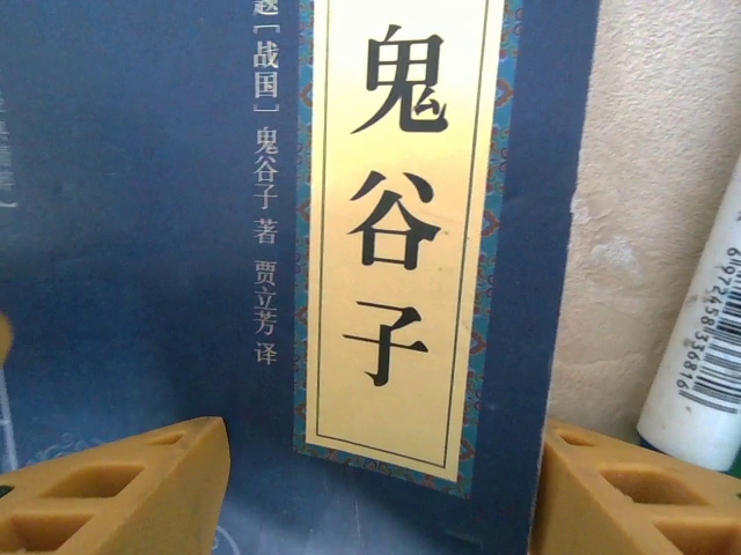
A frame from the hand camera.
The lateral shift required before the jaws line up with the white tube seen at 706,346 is 54 millimeters right.
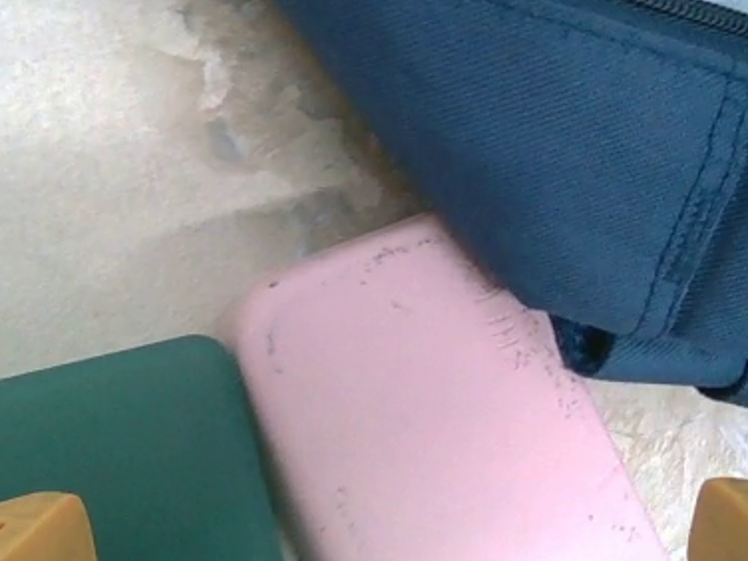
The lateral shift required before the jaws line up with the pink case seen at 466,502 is 16 millimeters right.
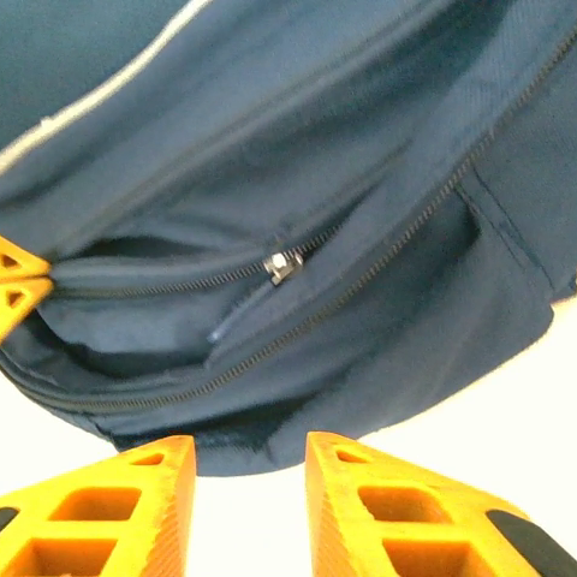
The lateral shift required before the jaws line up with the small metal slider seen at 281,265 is 9 millimeters right.
